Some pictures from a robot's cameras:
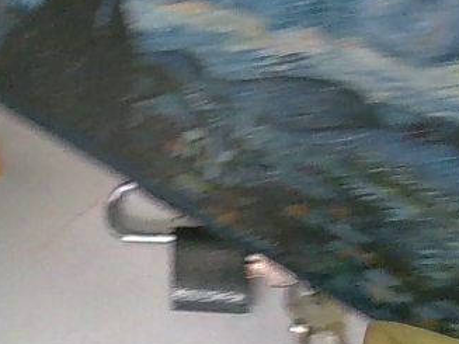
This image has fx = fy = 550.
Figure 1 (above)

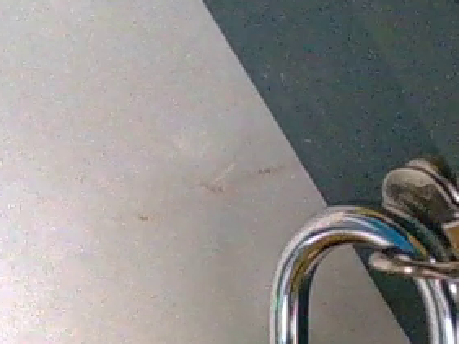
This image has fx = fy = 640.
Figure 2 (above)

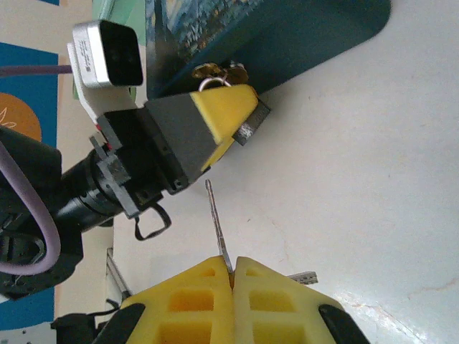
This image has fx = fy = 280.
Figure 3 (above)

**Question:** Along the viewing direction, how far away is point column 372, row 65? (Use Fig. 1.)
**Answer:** The range from the camera to point column 372, row 65 is 5.4 in.

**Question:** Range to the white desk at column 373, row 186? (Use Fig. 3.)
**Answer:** Measured from the camera, the white desk at column 373, row 186 is 6.0 in away.

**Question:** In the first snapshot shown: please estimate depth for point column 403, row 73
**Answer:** Seen from the camera, point column 403, row 73 lies at a depth of 5.3 in.

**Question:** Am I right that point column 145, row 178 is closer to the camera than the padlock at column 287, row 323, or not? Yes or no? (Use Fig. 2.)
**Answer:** no

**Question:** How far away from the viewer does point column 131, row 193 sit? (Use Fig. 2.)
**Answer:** The range from the camera to point column 131, row 193 is 4.2 in.

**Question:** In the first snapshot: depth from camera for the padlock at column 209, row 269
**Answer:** The padlock at column 209, row 269 lies at roughly 8.2 in from the camera.

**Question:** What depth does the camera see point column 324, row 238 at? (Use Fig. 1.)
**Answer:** The range from the camera to point column 324, row 238 is 5.4 in.

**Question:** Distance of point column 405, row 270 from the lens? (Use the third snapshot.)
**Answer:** The distance between the lens and point column 405, row 270 is 5.4 in.

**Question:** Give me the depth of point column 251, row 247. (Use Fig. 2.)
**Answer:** The camera is separated from point column 251, row 247 by 4.2 in.

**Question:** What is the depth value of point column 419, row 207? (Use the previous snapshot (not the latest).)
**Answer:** The distance from the camera to point column 419, row 207 is 2.5 in.

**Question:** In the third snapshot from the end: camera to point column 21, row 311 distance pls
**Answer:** The depth of point column 21, row 311 is 9.1 in.

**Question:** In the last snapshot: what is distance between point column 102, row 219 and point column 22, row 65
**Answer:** The estimated distance from point column 22, row 65 to point column 102, row 219 is 23.0 in.

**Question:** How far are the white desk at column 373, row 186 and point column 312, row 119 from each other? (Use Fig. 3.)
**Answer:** The estimated distance from point column 312, row 119 to the white desk at column 373, row 186 is 2.4 in.

